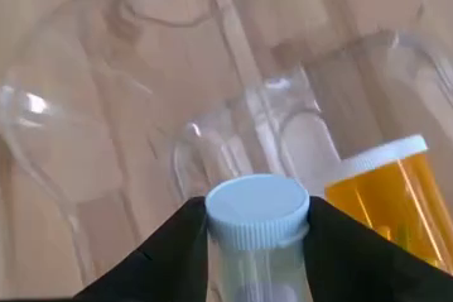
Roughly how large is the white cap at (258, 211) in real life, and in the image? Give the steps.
Real span: about 2.3 cm
Edges: (209, 216), (308, 207)
Span in pixels = sqrt((308 - 209)^2 + (216 - 207)^2) = 99 px
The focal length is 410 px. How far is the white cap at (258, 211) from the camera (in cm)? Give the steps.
Distance from the camera = focal length * real span / span in pixels = 410 * 2.3 / 99 = 9.5 cm
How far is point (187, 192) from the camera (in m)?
0.220
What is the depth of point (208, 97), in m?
0.227
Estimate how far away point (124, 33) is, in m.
0.253
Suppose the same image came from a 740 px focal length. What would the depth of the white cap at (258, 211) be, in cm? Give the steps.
Distance from the camera = focal length * real span / span in pixels = 740 * 2.3 / 99 = 17.2 cm
